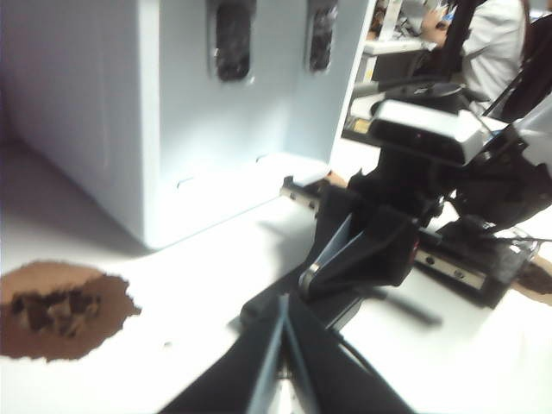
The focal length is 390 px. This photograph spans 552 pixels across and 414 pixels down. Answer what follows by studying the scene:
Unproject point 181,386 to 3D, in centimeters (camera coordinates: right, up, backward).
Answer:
(-5.9, -10.4, -22.8)

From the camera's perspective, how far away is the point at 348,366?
0.07 meters

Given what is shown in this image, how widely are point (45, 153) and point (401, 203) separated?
337 mm

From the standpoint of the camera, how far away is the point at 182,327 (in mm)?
262

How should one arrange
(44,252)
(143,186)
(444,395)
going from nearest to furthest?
(444,395), (143,186), (44,252)

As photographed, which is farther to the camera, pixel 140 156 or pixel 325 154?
pixel 325 154

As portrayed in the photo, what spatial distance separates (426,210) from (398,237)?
0.03 m

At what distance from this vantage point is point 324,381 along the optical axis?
63mm

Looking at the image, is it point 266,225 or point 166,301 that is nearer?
point 166,301

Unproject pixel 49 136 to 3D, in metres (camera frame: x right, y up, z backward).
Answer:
(-0.212, 0.065, -0.356)

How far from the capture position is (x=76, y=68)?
0.886 ft

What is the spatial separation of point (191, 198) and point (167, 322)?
0.413 ft

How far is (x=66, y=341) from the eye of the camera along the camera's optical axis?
245 mm

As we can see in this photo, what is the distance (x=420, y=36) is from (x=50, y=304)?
1.85 m

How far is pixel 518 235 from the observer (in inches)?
13.74

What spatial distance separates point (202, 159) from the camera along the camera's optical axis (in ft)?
1.19

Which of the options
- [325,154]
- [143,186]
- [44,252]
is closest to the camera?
[143,186]

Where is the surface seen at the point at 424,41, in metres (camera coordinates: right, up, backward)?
(0.610, 0.720, -1.699)

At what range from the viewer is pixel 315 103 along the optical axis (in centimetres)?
42.2

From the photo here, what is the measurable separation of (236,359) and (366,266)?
0.708 feet

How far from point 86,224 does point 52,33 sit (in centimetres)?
15.3

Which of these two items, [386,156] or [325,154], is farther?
[325,154]

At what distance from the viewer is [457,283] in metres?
0.33
